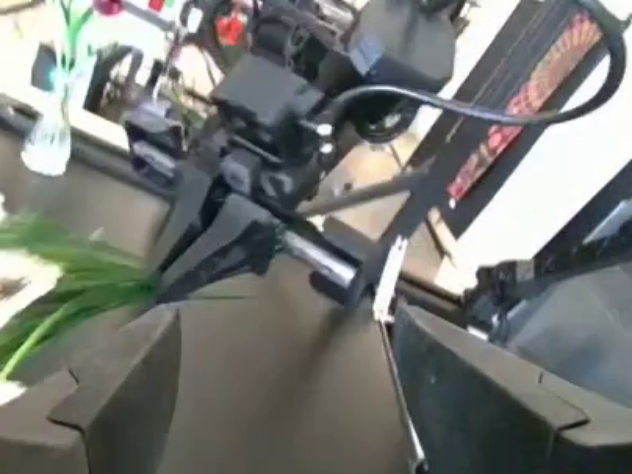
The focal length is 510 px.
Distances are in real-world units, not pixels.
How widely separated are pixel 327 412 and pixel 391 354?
211 mm

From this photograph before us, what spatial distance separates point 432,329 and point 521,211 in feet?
10.677

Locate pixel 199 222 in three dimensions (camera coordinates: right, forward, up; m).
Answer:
(-0.069, 0.293, 0.008)

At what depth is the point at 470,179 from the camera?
3.728 meters

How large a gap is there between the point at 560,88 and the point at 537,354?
216.9 cm

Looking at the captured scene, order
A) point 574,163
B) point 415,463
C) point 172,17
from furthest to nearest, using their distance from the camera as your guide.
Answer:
point 574,163 → point 172,17 → point 415,463

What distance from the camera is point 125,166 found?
0.853 m

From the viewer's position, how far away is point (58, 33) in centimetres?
63.8

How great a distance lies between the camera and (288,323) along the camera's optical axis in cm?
75.4

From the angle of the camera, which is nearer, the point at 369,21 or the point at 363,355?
the point at 369,21

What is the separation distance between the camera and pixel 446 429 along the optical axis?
0.284 ft

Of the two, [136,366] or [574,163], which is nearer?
[136,366]

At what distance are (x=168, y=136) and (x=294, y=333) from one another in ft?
1.565

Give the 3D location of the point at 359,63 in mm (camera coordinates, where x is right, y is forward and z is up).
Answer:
(23, 294, 98)

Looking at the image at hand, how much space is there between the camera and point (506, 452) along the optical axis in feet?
0.236

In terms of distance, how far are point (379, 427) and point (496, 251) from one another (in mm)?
2727

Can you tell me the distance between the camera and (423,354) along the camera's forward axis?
9.4cm

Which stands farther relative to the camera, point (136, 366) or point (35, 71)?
point (35, 71)

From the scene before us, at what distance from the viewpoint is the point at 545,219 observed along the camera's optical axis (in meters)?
2.921

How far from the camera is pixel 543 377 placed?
0.077m

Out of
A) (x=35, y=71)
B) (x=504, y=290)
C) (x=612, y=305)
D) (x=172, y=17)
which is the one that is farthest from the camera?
(x=35, y=71)

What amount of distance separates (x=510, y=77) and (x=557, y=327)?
1038 mm

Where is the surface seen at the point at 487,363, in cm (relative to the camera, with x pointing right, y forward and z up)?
(2.6, 8.0, -1.9)
